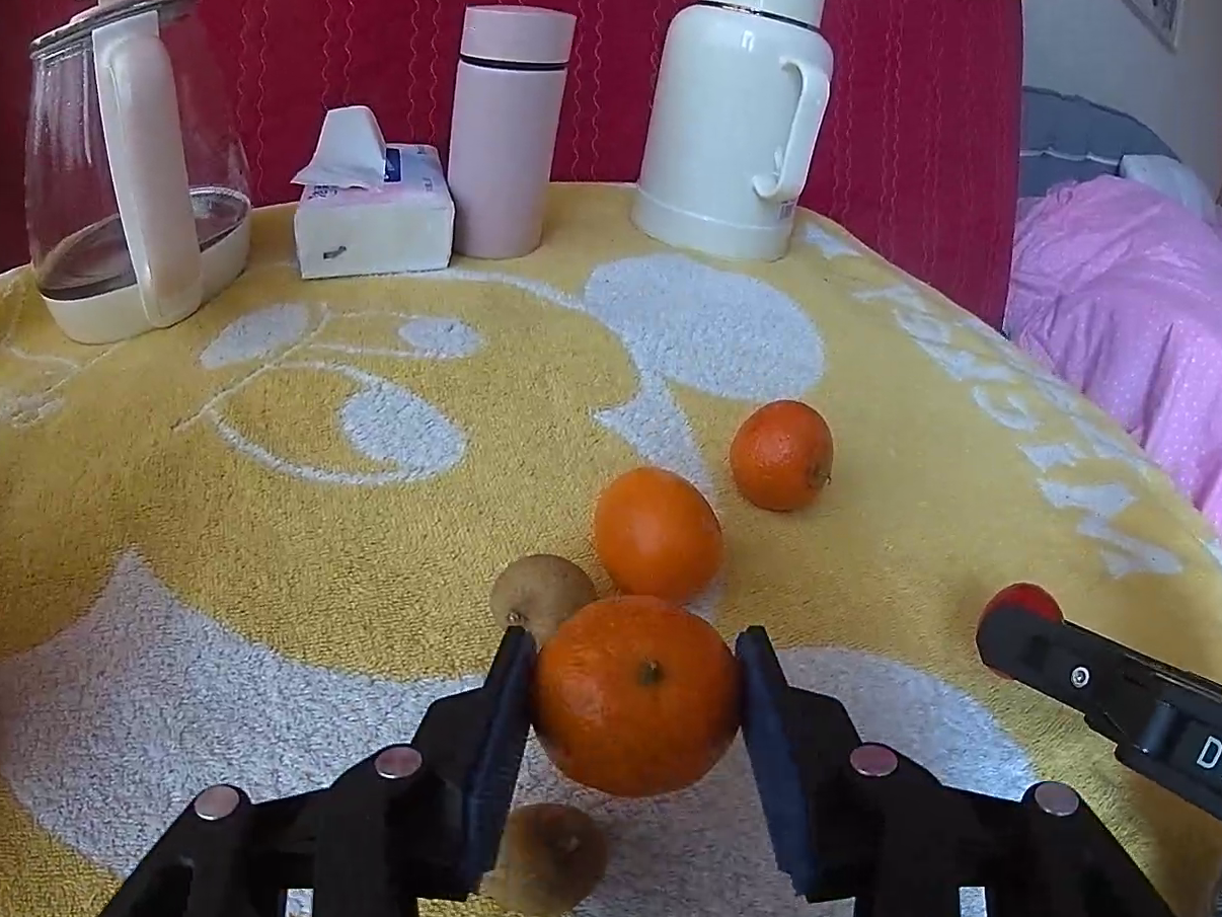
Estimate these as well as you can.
If this photo were rotated 90 degrees counterclockwise, would the tissue pack be above or below the orange at column 634, row 677? below
Tap the orange at column 634, row 677 on its left side, camera view. Does the orange at column 634, row 677 end up closer or farther, relative to the tissue pack? farther
Raising the minimum range of a depth filter until one of the orange at column 634, row 677 or the tissue pack is dropped, which goes first? the orange
If depth keying removed only the more distant of the orange at column 634, row 677 and the tissue pack, would the tissue pack disappear from the picture? yes
With pixel rows counted downward from the top edge, which has the larger row number, the orange at column 634, row 677 or the tissue pack? the orange
